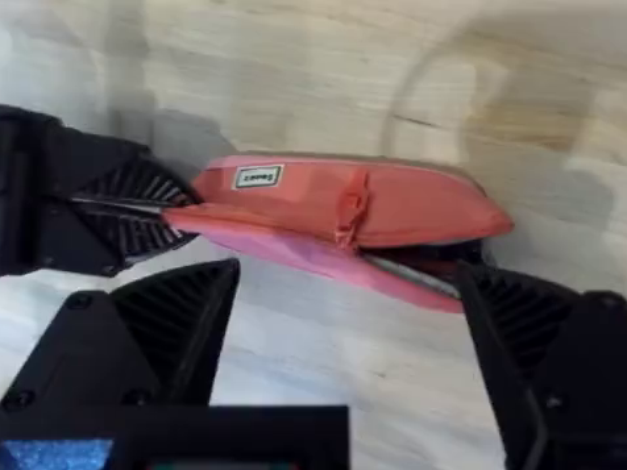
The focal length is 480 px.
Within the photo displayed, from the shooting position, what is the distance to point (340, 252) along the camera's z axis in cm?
28.4

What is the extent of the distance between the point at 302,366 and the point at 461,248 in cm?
19.6

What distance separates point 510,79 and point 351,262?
166 millimetres

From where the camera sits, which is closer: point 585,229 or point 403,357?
point 585,229

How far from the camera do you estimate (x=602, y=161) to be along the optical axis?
12.20 inches

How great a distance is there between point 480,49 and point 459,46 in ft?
0.046

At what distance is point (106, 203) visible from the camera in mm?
311

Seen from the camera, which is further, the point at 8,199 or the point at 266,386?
the point at 266,386

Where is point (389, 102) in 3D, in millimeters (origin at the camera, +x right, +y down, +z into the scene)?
(55, -96, 344)

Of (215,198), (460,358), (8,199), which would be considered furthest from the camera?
(460,358)

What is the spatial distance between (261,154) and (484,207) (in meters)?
0.184

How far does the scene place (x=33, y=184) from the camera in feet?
0.971

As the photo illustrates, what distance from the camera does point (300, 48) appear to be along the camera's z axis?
0.354 meters

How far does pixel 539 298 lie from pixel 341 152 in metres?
0.238

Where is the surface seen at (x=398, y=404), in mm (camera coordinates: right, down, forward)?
(72, 145, 409)

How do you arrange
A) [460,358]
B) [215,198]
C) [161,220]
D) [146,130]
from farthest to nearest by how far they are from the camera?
[146,130] > [460,358] > [215,198] > [161,220]

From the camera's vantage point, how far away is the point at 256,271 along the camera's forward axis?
0.416 meters

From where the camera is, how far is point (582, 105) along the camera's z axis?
1.002 ft

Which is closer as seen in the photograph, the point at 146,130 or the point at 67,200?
the point at 67,200

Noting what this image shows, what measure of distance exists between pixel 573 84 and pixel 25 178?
13.55 inches

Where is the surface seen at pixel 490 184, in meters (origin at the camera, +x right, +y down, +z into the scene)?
(0.126, -0.036, 0.337)

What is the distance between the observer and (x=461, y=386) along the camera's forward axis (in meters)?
0.386

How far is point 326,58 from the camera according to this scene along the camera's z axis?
0.350 metres
